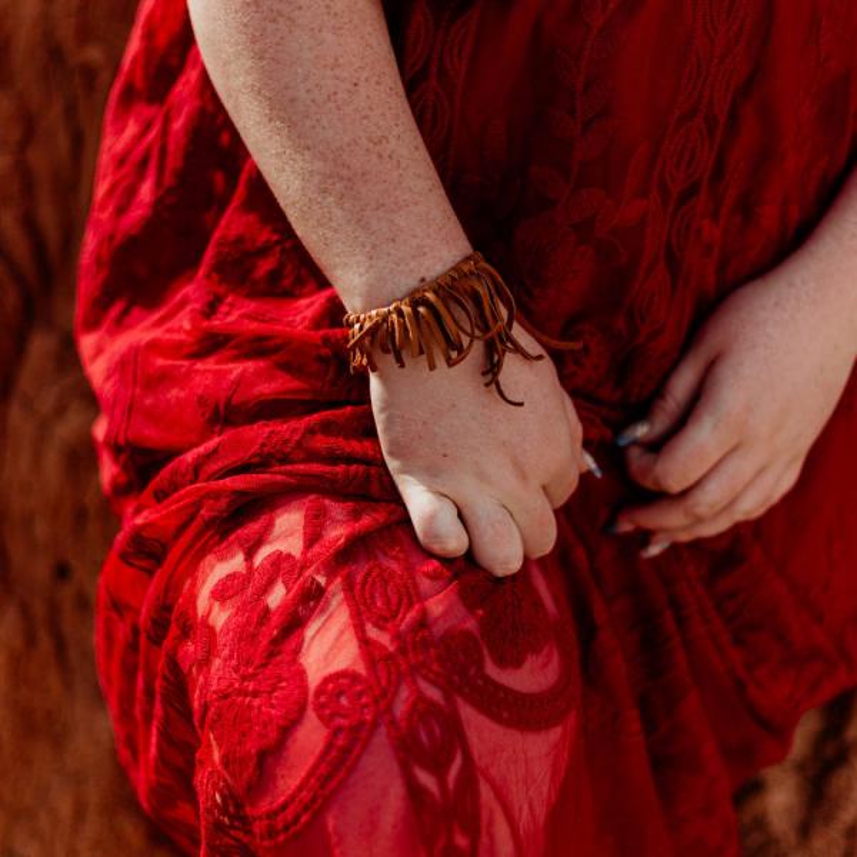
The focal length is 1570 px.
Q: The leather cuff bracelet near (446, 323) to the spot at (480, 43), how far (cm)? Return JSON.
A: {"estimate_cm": 13.5}
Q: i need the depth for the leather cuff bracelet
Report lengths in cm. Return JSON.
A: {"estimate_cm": 69.2}
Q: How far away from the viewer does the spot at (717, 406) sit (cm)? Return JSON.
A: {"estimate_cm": 79.9}
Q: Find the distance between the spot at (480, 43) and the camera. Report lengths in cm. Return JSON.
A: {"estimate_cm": 72.1}
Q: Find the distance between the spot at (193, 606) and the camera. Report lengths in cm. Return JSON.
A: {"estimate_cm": 72.7}
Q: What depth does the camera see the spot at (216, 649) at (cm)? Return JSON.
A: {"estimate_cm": 70.1}
